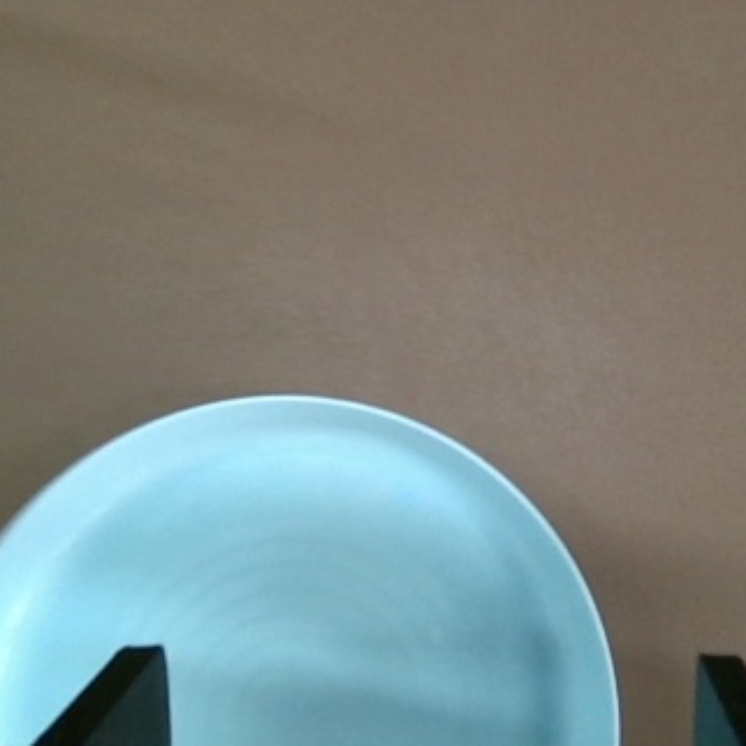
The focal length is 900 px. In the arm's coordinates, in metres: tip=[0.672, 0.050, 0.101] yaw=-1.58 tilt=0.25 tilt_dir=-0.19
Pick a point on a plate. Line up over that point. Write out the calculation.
Plate: pixel (371, 617)
Spot straight below the gripper: (444, 600)
Gap right in the picture ≈ -0.021 m
Gap up in the picture ≈ -0.004 m
Picture right, in the arm's axes = (cos(yaw), sin(yaw)) = (cos(-1.58), sin(-1.58)) = (-0.009, -1.000)
Picture up, in the arm's axes = (-sin(yaw), cos(yaw)) = (1.000, -0.009)
Move = gap right × picture right + gap up × picture up = -0.021 × (-0.009, -1.000) + (-0.004) × (1.000, -0.009) = (-0.004, 0.021) m
Target = tip + move = (0.672, 0.050) + (-0.004, 0.021) = (0.668, 0.071) m
Distance to move = √((-0.004)² + 0.021²) = 0.021 m
Lined up to begin with (within 0.02 m)? 0.021 ≥ 0.02, so no
